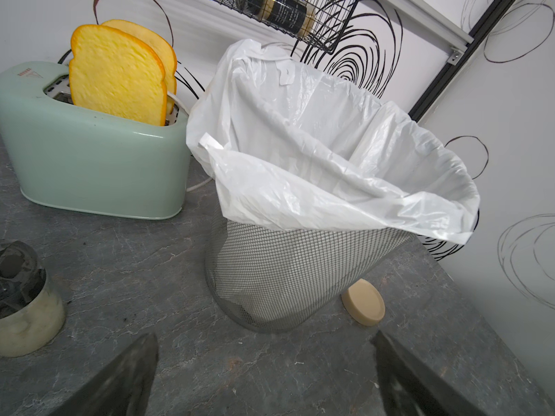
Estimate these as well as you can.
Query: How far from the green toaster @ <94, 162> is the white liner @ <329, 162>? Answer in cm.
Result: 30.6 cm.
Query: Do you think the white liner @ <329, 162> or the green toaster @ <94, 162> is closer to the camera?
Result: The white liner.
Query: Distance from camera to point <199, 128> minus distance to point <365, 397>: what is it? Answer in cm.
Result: -15.3 cm.
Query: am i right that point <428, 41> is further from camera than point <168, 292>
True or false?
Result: True.
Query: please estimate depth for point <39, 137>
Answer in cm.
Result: 25.8 cm.
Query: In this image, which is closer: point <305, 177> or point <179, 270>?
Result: Point <305, 177>.
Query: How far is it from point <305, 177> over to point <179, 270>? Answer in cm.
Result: 28.5 cm.
